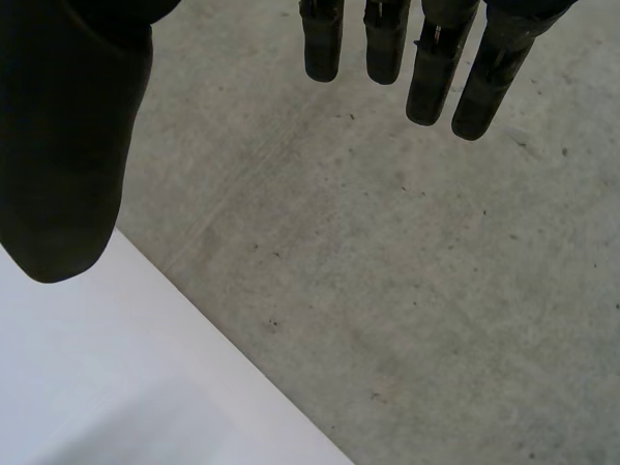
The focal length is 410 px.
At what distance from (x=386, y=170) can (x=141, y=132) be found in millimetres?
445

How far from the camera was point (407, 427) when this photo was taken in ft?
2.16

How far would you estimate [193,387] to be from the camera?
552 mm

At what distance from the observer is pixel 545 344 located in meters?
0.63

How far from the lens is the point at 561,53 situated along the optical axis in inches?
24.58

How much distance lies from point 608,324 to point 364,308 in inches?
14.24

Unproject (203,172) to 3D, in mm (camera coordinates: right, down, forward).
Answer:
(-188, -106, 715)

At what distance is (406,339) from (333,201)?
25.1 centimetres

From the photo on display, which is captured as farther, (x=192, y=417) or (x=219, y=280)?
(x=219, y=280)

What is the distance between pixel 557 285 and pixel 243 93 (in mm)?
595

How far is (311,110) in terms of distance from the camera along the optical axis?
68.6 cm

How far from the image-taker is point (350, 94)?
0.68 m

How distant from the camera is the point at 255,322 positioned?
27.49 inches

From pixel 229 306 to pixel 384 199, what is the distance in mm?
320

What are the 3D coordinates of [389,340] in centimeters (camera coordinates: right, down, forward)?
(12.9, 17.3, 66.3)

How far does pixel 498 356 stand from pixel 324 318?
27.7cm

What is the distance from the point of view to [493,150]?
2.099ft

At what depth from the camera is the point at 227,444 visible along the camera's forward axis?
1.708 ft

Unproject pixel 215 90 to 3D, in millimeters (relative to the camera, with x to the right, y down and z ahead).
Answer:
(-166, -251, 712)
